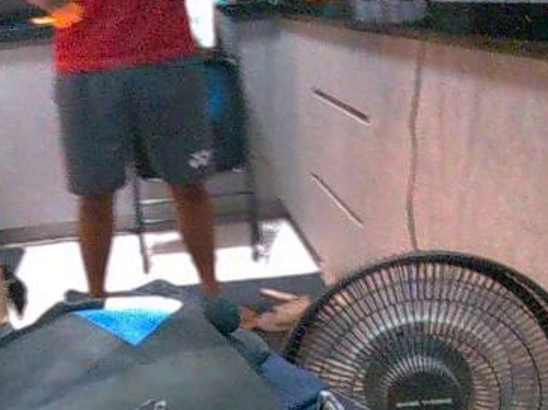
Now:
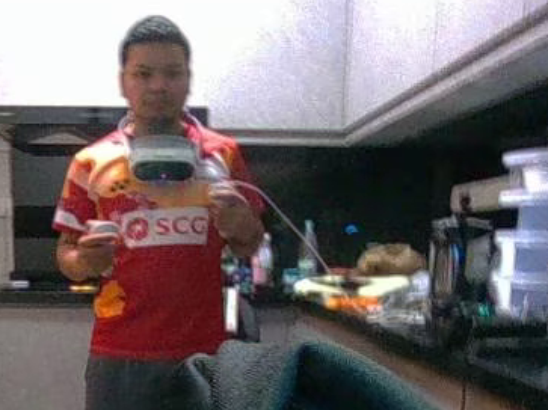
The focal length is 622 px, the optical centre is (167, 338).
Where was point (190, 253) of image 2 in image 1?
out of view
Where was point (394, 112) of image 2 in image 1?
out of view
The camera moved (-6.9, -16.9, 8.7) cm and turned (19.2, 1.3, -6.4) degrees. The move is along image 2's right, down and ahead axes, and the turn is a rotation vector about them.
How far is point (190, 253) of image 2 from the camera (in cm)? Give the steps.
In image 1: out of view, so can't triangulate
Depth: about 133.3 cm
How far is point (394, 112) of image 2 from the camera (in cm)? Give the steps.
In image 1: out of view, so can't triangulate
Depth: about 164.0 cm
